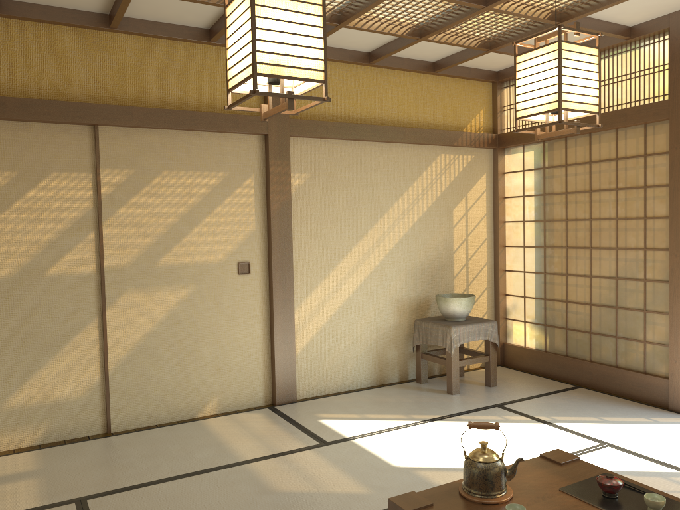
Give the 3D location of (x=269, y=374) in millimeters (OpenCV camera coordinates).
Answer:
(-584, 994, 4910)

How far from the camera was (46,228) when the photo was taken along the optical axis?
408 centimetres

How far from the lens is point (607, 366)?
502 centimetres

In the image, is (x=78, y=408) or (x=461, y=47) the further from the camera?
(x=461, y=47)

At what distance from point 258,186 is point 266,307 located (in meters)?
1.00

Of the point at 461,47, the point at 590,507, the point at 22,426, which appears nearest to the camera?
the point at 590,507

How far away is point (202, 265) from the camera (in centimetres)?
460

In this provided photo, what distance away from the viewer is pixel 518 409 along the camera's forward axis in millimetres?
4608

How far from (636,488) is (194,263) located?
3.31 meters

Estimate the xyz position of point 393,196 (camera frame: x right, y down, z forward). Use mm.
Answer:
(495, -538, 5455)

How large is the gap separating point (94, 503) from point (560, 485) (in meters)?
2.38

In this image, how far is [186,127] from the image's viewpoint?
4435 mm

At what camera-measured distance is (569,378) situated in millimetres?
5377

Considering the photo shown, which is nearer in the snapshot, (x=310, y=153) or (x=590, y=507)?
(x=590, y=507)

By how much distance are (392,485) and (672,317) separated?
2.64 metres

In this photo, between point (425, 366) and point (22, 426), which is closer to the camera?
point (22, 426)

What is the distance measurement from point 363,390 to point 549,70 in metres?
3.65

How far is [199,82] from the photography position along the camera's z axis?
14.9 feet

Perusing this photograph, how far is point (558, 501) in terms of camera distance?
235cm

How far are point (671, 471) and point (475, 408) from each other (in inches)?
59.6

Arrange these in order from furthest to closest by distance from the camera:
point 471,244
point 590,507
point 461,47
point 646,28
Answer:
point 471,244
point 461,47
point 646,28
point 590,507

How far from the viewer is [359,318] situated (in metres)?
5.31

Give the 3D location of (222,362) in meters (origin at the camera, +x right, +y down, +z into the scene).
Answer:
(-0.94, 0.86, 4.70)
